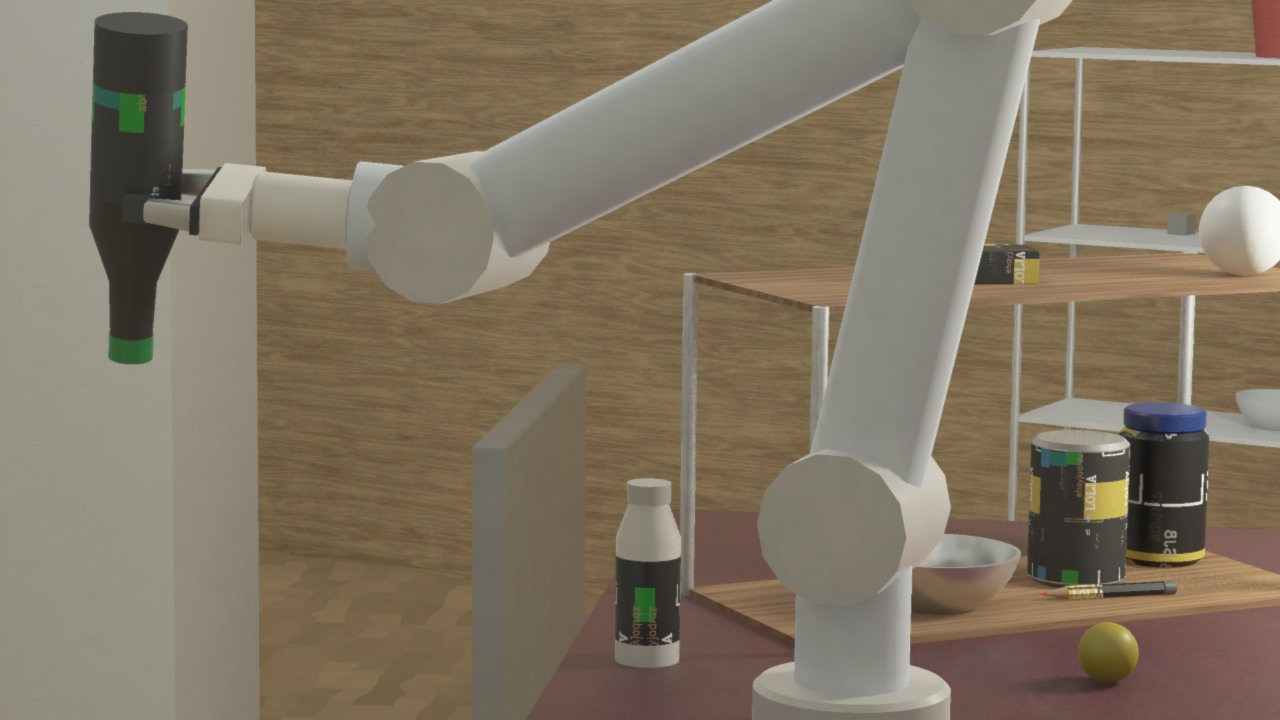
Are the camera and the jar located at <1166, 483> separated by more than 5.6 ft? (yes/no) yes
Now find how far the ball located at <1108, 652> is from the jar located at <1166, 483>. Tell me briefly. roughly 1.2 ft
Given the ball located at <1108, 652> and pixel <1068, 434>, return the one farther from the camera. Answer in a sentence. The more distant is pixel <1068, 434>.
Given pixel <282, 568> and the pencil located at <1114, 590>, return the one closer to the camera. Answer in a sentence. The pencil located at <1114, 590> is nearer the lens.
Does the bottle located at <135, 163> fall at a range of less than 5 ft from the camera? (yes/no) no
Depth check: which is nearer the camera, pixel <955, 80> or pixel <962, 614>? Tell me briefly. Pixel <955, 80>.
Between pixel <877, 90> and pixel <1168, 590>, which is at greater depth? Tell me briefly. Looks like pixel <877, 90>.
